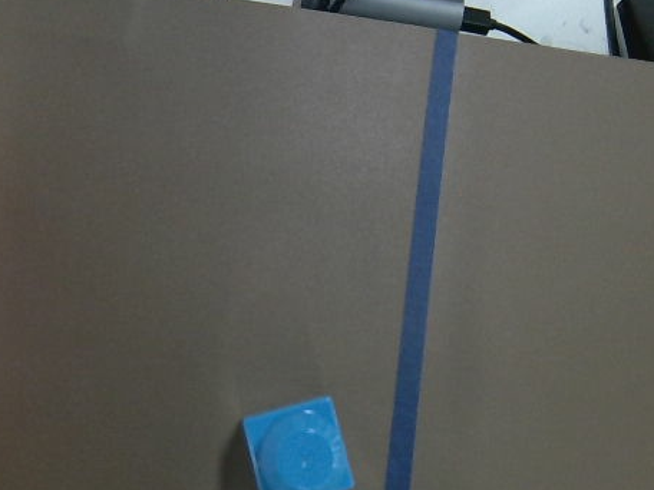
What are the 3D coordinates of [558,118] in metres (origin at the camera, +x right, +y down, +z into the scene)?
(0.102, -0.056, 0.304)

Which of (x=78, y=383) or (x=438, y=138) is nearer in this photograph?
(x=78, y=383)

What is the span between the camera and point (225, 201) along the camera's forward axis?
274mm

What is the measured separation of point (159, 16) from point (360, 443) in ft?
0.655

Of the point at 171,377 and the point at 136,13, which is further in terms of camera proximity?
the point at 136,13

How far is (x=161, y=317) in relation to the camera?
260mm

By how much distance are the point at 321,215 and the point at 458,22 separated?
0.180 meters

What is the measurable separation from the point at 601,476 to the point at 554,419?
0.029 metres

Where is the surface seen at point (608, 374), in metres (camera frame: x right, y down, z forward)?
(0.116, 0.054, 0.281)

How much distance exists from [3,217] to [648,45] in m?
0.377

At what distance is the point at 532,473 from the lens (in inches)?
10.53

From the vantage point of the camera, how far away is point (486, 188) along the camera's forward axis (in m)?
0.292

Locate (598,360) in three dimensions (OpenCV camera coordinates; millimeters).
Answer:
(112, 48, 282)

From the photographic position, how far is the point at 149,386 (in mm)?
253

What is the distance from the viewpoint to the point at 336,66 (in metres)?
0.295

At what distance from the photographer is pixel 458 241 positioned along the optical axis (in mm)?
285

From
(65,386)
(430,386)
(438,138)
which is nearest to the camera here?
(65,386)

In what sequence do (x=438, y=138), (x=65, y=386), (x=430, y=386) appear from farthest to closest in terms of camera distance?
(x=438, y=138), (x=430, y=386), (x=65, y=386)

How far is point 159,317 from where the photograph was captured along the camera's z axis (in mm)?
260

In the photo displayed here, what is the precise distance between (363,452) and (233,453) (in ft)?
0.168

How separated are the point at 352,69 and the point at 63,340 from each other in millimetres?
167

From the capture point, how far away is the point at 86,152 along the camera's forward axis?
0.270m

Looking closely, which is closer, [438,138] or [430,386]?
[430,386]
